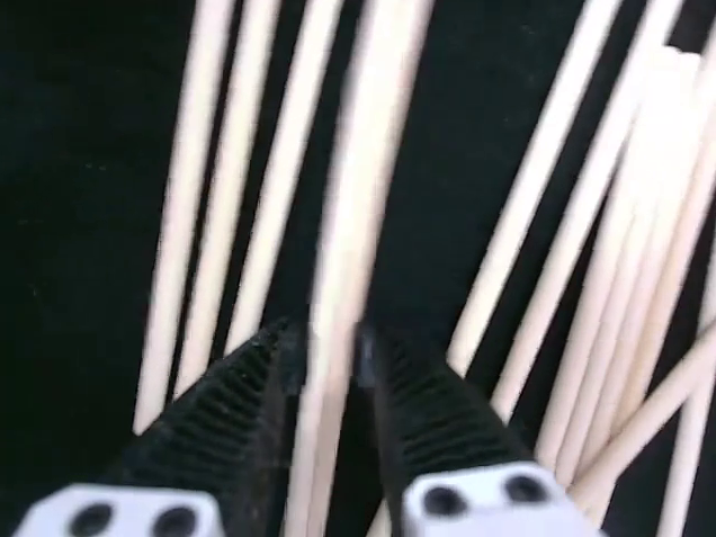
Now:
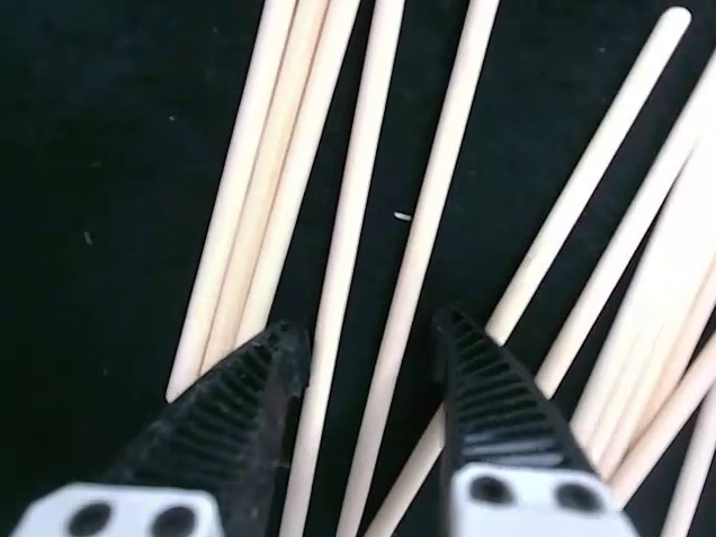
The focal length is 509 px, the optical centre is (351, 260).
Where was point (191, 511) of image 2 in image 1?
on the gripper
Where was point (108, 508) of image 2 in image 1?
on the gripper
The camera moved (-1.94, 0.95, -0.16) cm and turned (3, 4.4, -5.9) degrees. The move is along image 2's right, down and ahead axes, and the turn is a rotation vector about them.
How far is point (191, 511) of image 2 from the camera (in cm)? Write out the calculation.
Same point in image 1: it moves with the camera, so can't triangulate
Depth ≈ 7.3 cm
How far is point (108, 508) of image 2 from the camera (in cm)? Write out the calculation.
Same point in image 1: it moves with the camera, so can't triangulate
Depth ≈ 7.3 cm
